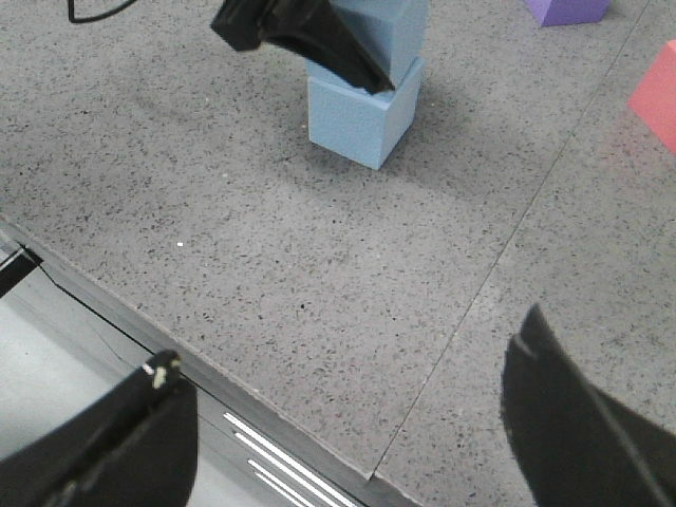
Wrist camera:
> Check which of point (451, 96) and point (331, 186) is farther from the camera. Format: JSON
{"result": "point (451, 96)"}
> depth from camera for point (211, 376)
Give it in cm. Format: JSON
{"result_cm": 31.2}
> Depth reading at point (101, 38) in cm? Format: JSON
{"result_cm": 44.8}
